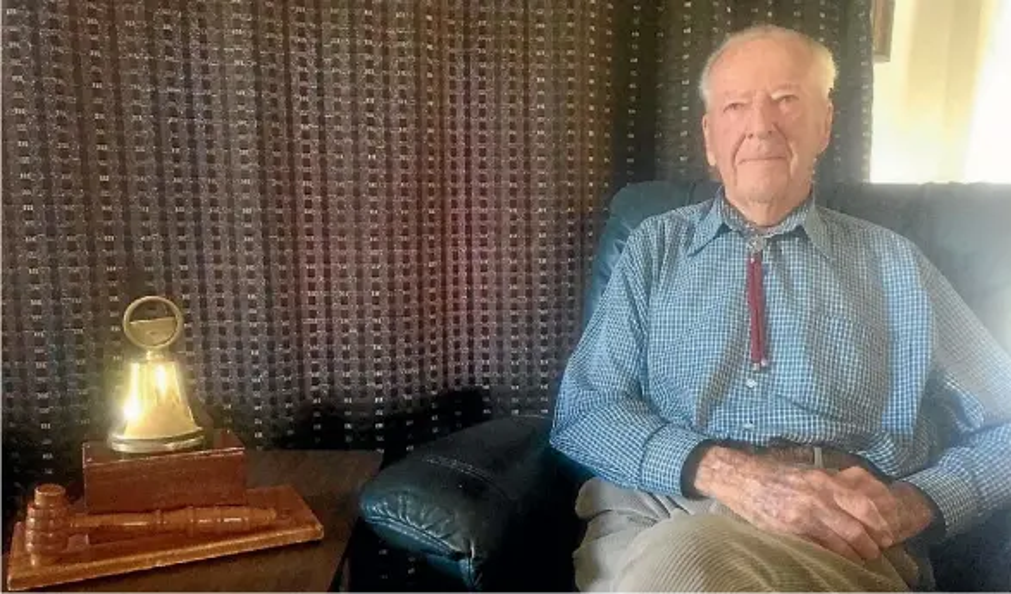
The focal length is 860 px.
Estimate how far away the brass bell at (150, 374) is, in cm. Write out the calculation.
Endpoints: (156, 295), (156, 453)
Real span ≈ 20.4 cm
Span in the image = 453 - 295 = 158 px
Distance = focal length · real span / span in the image = 860 · 20.4 / 158 = 111.0 cm
